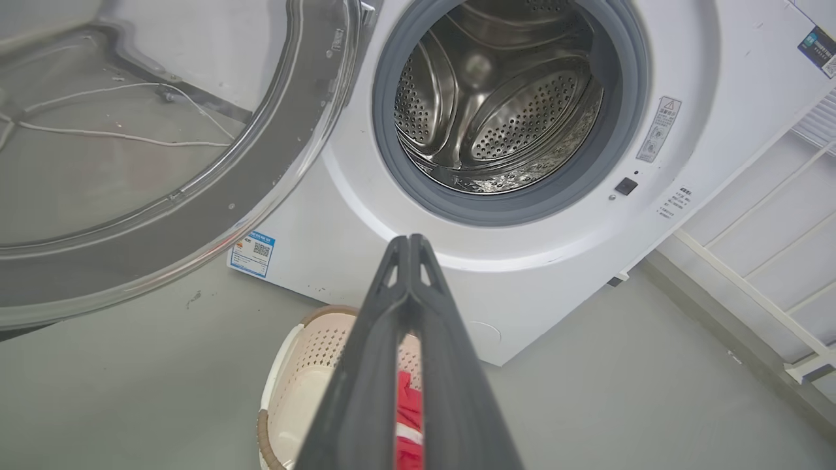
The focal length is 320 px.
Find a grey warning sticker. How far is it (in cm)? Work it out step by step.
Pixel: (669, 105)
Edges: (646, 161), (672, 99)
Apparent span = √((672 - 646)² + (161 - 99)²) = 67 px
Physical span ≈ 8.2 cm
Distance = focal length × physical span / apparent span = 320 × 8.2 / 67 = 39.2 cm
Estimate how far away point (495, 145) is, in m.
0.81
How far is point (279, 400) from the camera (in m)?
0.47
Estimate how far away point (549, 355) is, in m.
0.85
